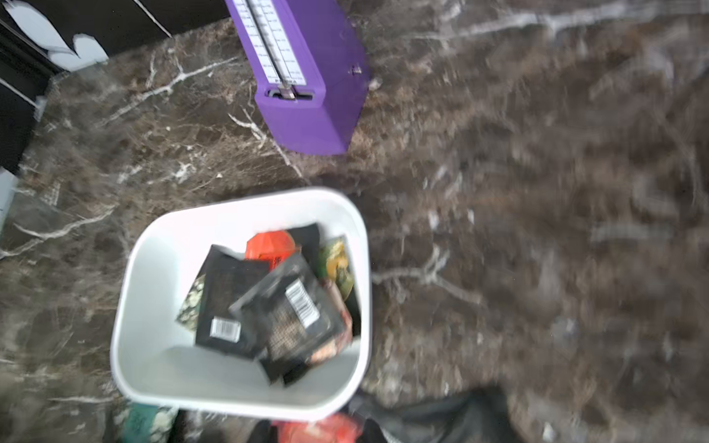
Order the point at (481, 162) and the point at (679, 357) by distance to the camera: which is closest?
the point at (679, 357)
The point at (481, 162) is how far from the point at (678, 87) (cm)? A rough figure will do. Write numbers in words.
fifteen centimetres
What's farther from the viewpoint: the point at (485, 326) or the point at (7, 231)?
the point at (7, 231)
